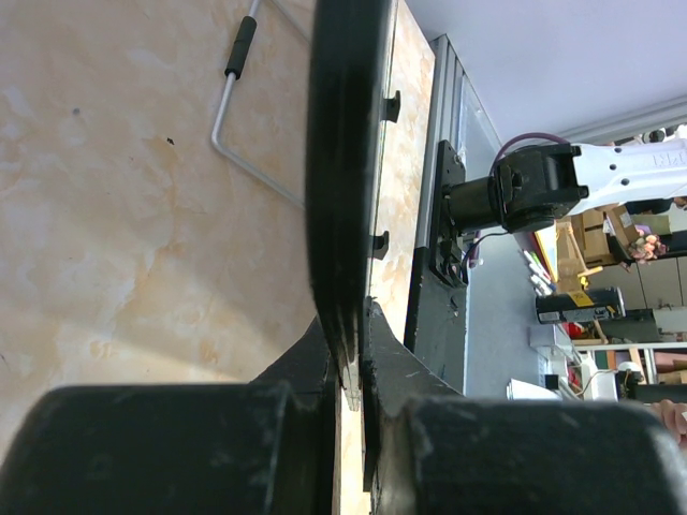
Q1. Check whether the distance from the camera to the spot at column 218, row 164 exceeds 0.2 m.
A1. yes

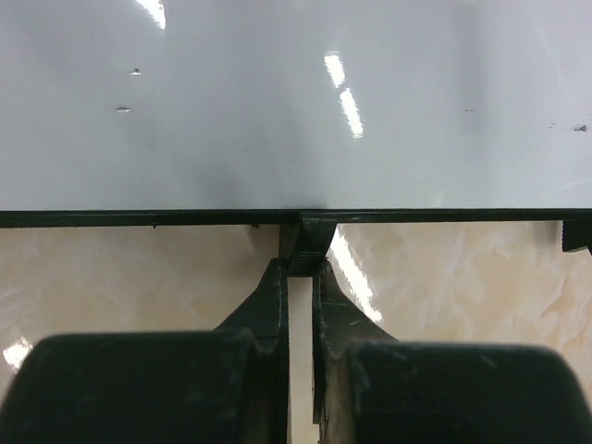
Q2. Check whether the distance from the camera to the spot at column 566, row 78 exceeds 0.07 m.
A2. yes

